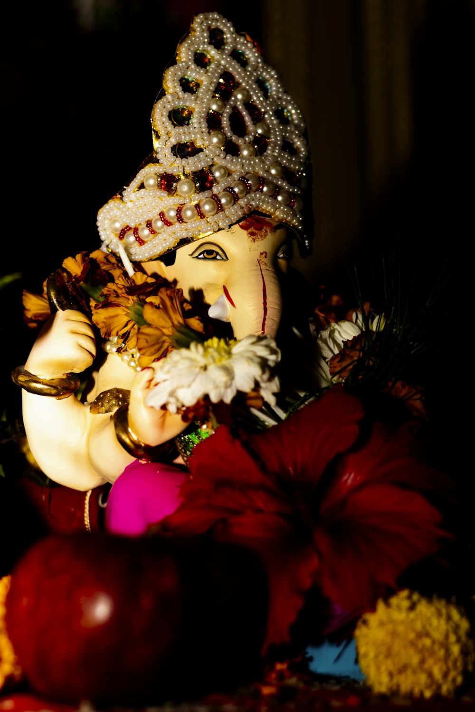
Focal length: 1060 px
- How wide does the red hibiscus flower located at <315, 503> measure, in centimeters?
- About 9.1 cm, judging by the image.
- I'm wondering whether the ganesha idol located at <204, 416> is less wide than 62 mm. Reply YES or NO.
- NO
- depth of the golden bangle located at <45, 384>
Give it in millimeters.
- It's 441 mm away.
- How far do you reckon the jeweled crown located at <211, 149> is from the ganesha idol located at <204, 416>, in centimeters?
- That's roughly 12.8 cm.
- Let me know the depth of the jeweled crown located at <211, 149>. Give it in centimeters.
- 45.4 cm.
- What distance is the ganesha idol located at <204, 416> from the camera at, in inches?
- Somewhere near 15.4 in.
